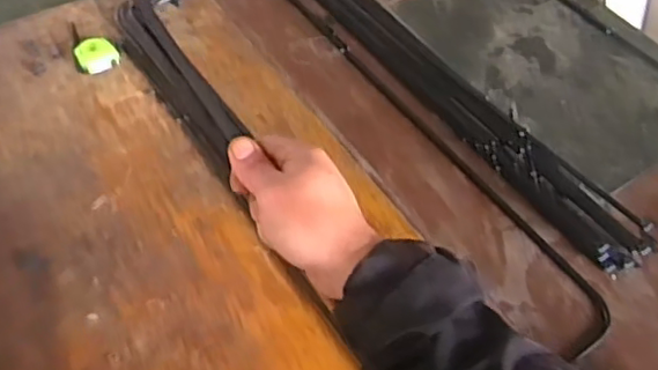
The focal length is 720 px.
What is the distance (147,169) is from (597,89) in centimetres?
78.5

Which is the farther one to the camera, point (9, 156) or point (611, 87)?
point (611, 87)

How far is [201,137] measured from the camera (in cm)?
116.5

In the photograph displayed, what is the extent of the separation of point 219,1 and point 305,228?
0.962m

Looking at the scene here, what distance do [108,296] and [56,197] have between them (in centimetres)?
19.4

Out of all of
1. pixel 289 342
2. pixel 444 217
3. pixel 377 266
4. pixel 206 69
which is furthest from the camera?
pixel 206 69

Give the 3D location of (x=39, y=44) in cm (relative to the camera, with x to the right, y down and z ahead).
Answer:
(-48.4, -23.8, 124.7)

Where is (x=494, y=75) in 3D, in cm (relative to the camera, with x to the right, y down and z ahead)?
(29.9, -19.7, 127.6)

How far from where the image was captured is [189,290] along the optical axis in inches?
39.33

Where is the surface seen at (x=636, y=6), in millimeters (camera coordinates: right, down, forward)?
(664, -385, 1497)

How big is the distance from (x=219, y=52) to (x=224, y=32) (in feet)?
0.179

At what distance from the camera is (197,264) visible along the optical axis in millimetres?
1029

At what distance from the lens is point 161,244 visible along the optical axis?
1046 millimetres

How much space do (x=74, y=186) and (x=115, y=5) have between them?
1.340 feet

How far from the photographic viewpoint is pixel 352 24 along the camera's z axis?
1329mm

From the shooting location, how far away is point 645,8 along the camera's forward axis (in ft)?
4.891

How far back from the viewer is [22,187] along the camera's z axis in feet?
3.589

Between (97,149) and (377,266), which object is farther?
(97,149)

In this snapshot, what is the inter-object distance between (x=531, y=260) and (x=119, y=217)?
0.600 m

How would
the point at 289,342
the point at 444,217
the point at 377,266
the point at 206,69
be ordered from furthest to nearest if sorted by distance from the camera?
the point at 206,69 → the point at 444,217 → the point at 289,342 → the point at 377,266

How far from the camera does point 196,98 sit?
3.947 ft

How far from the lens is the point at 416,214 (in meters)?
1.078

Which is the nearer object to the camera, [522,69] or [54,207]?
[54,207]
